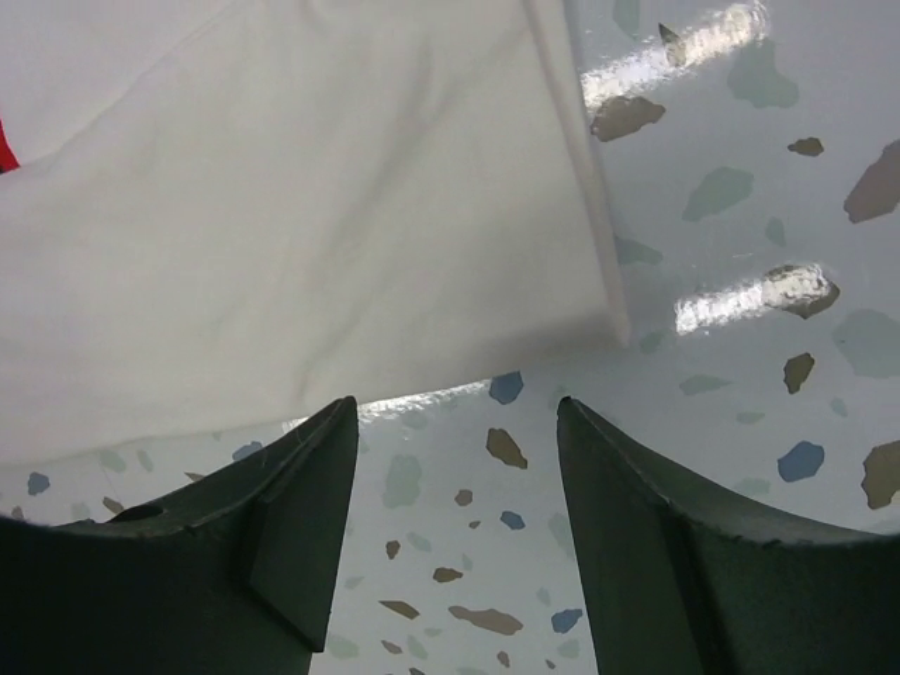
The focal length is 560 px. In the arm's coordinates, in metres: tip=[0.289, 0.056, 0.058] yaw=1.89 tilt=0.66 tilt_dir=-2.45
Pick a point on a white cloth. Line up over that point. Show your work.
White cloth: pixel (291, 204)
Spot straight below the gripper: (496, 360)
Offset right in the picture ≈ -0.075 m
Offset up in the picture ≈ 0.053 m
Picture right, in the arm's axes = (cos(yaw), sin(yaw)) = (cos(1.89), sin(1.89)) = (-0.314, 0.949)
Picture up, in the arm's axes = (-sin(yaw), cos(yaw)) = (-0.949, -0.314)
Move = offset right × picture right + offset up × picture up = -0.075 × (-0.314, 0.949) + 0.053 × (-0.949, -0.314) = (-0.027, -0.088) m
Goal = tip + move = (0.289, 0.056) + (-0.027, -0.088) = (0.262, -0.032) m
Length of the move = √((-0.027)² + (-0.088)²) = 0.092 m
Already lined up (within 0.02 m)? 0.092 ≥ 0.02, so no
